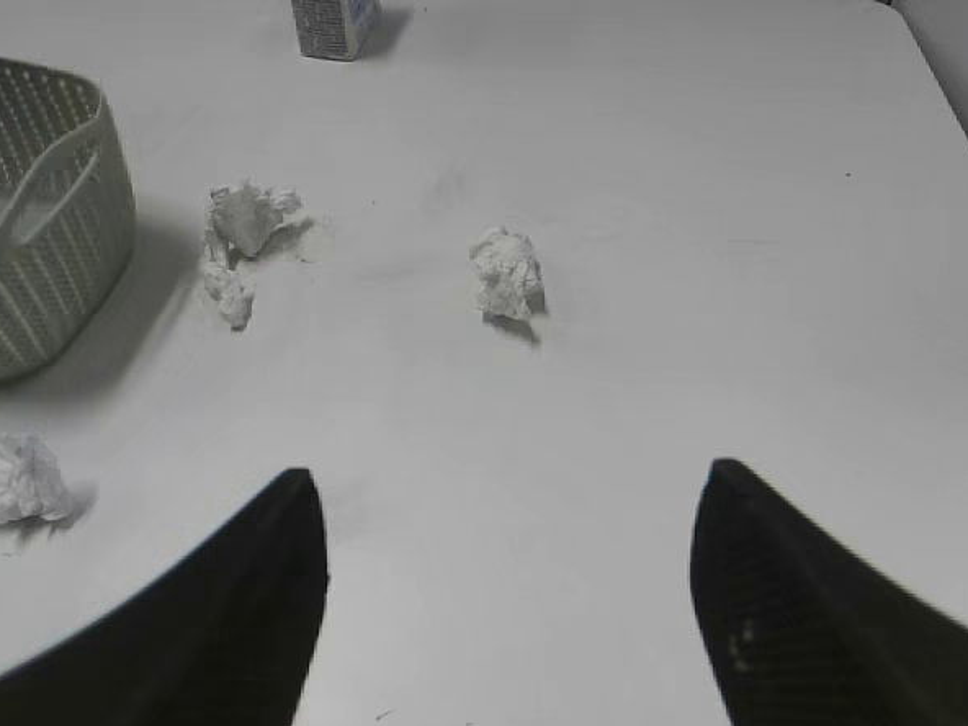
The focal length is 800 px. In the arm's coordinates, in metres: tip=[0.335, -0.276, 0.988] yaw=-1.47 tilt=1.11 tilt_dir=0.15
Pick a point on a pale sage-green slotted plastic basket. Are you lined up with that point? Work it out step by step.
Pale sage-green slotted plastic basket: pixel (66, 211)
Spot straight below the gripper: below the picture
Error right in the picture ≈ -0.195 m
Error up in the picture ≈ 0.213 m
Picture right, in the arm's axes = (cos(yaw), sin(yaw)) = (cos(-1.47), sin(-1.47)) = (0.101, -0.995)
Picture up, in the arm's axes = (-sin(yaw), cos(yaw)) = (0.995, 0.101)
Move = error right × picture right + error up × picture up = -0.195 × (0.101, -0.995) + 0.213 × (0.995, 0.101) = (0.192, 0.216) m
Goal = tip + move = (0.335, -0.276) + (0.192, 0.216) = (0.527, -0.060) m
Length of the move = √(0.192² + 0.216²) = 0.289 m
Lined up (within 0.02 m)? 0.289 ≥ 0.02, so no
